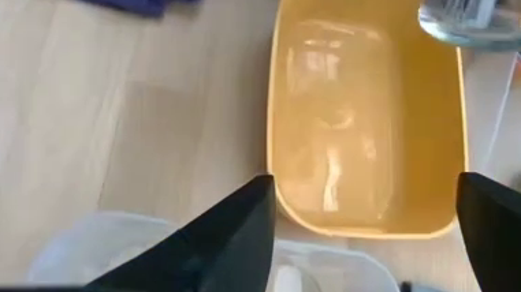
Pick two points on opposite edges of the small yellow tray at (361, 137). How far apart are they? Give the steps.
Physical size: about 11.5 cm
Edge pixels: (268, 94), (462, 94)
Size in the image = 462 - 268 = 194 px
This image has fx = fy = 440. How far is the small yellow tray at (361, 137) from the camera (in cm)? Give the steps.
Distance from the camera = focal length * physical size / size in the image = 440 * 11.5 / 194 = 26.1 cm
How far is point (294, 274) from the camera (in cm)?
25.1
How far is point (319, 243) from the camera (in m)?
0.26
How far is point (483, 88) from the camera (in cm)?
30.9
